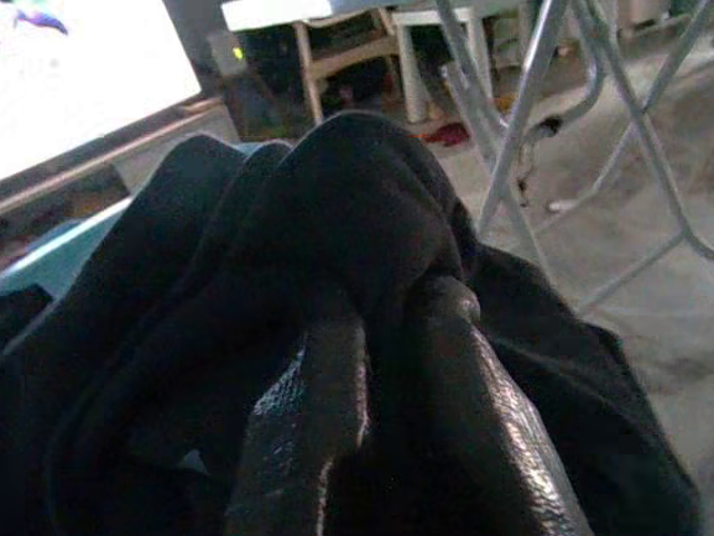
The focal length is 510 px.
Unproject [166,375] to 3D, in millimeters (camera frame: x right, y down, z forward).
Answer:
(-40, 22, 101)

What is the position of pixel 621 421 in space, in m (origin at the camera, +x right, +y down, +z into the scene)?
(0.053, 0.031, 0.100)

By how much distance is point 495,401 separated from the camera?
61mm

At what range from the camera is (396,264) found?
0.286 feet

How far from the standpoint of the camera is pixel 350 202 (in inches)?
3.65

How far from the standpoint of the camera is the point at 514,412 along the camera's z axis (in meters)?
0.061

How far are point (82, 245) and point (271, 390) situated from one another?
36.1 centimetres

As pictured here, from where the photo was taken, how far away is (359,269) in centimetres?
8.8

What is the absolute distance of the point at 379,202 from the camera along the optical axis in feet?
0.303

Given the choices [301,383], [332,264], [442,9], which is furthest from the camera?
[442,9]

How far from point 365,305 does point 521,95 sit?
645mm

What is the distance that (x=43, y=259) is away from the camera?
35.4 cm

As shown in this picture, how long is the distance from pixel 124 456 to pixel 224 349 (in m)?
0.035

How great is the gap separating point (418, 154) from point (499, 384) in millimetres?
57

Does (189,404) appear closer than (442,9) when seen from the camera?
Yes

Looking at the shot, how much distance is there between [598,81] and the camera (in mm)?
803

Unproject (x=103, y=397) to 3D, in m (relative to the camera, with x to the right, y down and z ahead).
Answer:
(-0.054, 0.028, 0.104)

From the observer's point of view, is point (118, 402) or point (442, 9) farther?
point (442, 9)

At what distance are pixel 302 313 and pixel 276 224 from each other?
0.020m

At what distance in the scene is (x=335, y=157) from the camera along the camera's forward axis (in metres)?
0.095

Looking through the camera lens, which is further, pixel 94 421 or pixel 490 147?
pixel 490 147

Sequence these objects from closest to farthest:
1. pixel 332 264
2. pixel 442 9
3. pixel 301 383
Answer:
pixel 301 383 → pixel 332 264 → pixel 442 9
